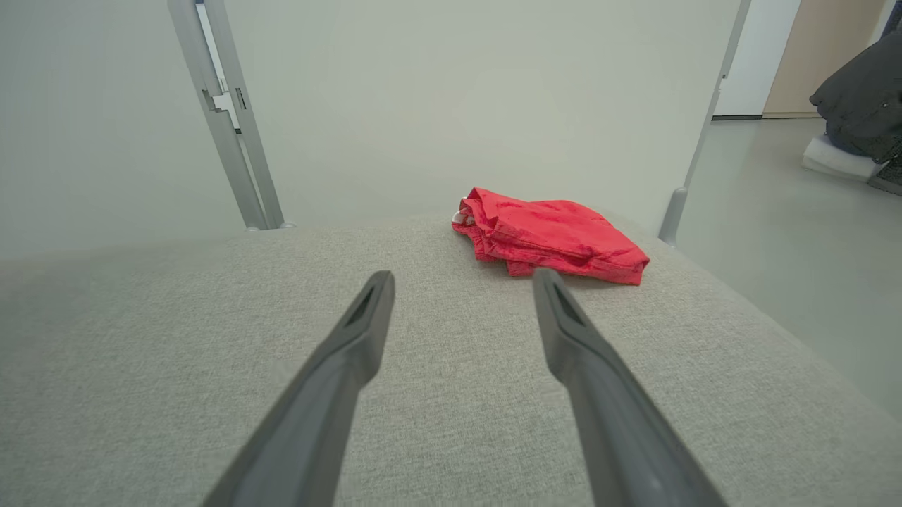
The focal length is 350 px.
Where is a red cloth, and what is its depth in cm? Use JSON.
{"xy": [552, 234], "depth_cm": 31.2}
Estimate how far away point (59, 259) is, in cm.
37.1
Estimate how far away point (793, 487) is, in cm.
17.1
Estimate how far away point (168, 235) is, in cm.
69.3
